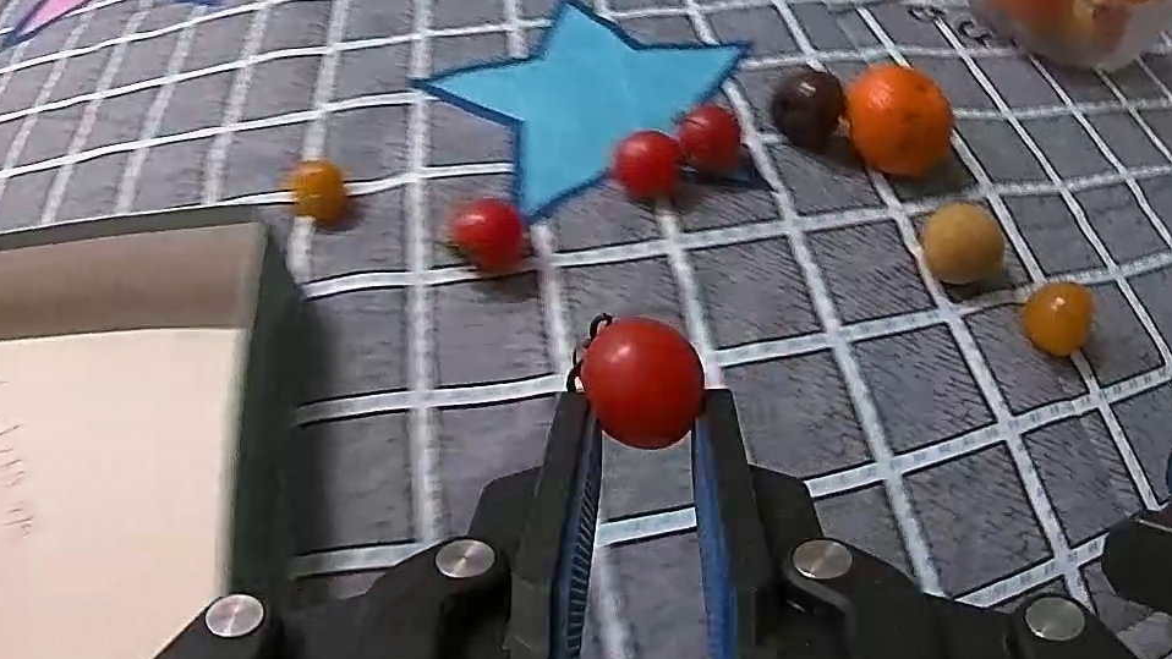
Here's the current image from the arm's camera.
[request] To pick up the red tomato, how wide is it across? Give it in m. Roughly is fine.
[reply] 0.02
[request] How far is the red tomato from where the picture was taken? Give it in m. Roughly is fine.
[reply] 0.11
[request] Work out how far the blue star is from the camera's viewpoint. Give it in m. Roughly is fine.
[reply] 0.27
